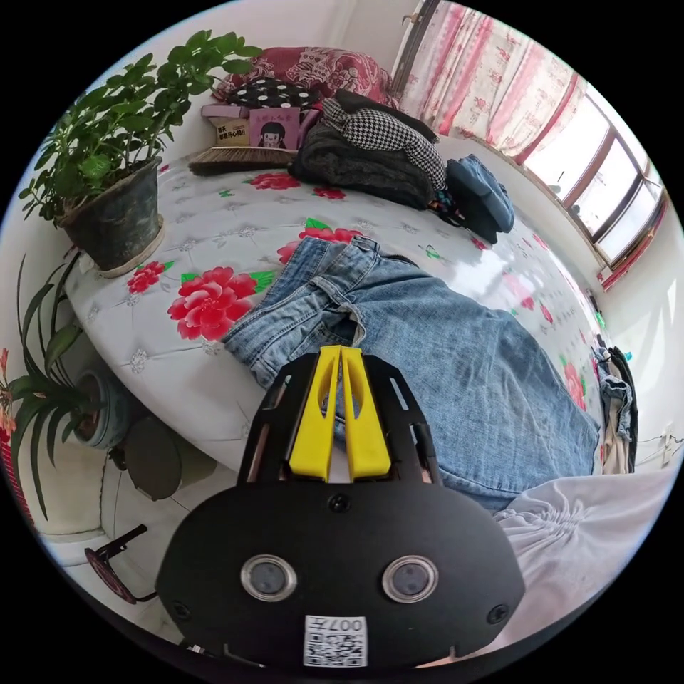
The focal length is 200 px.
Prompt: Estimate the distance that separates the spot at pixel (442, 223) and the spot at pixel (192, 330). (in cm)
Response: 73.1 centimeters

Prompt: How far is the spot at pixel (462, 318) from me, looking through this camera, in cm?
Response: 31.2 centimeters

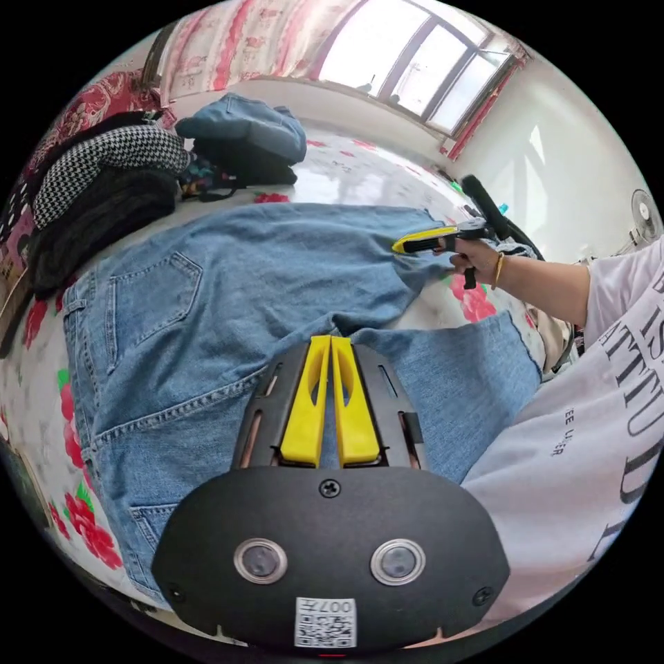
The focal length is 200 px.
Prompt: Estimate the distance that separates the spot at pixel (169, 268) and the spot at pixel (283, 232). (in cm)
Response: 20.2 centimeters

Prompt: How far is the spot at pixel (209, 365) from me, looking through this camera, in cm?
Response: 19.9 centimeters

